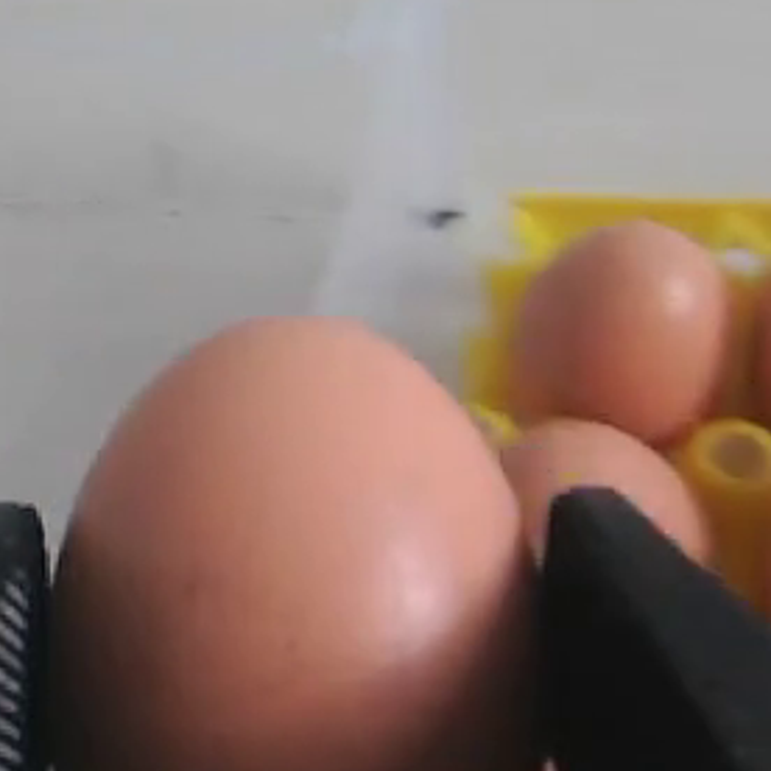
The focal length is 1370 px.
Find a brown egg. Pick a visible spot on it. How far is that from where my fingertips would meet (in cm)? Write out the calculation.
Where the fingertips would meet: at (293, 604), depth ≈ 12.0 cm
Brown egg: at (294, 724), depth ≈ 9.2 cm
Ahead = object depth − fingertip depth = 9.2 − 12.0 = -2.8 cm
Right of the fingertips ≈ 0.0 cm
Down from the fingertips ≈ 0.0 cm
Total distance = √(ahead² + right² + down²) = √((-2.8)² + 0.0² + 0.0²) = 2.8 cm
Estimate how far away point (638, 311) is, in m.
0.25
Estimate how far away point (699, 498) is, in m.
0.24
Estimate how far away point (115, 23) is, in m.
0.44
